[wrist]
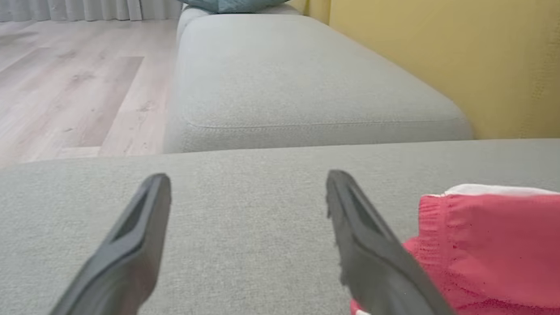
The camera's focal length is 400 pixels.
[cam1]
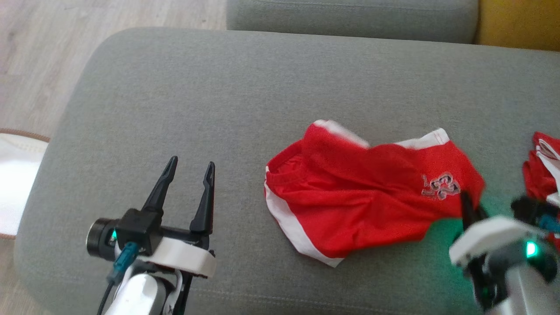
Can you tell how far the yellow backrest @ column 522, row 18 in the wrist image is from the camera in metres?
0.684

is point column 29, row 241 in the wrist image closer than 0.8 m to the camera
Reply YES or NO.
YES

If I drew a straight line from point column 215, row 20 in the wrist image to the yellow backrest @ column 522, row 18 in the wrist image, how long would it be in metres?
1.022

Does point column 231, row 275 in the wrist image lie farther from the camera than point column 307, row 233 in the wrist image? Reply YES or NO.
NO

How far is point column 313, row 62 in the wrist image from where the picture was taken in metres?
0.898

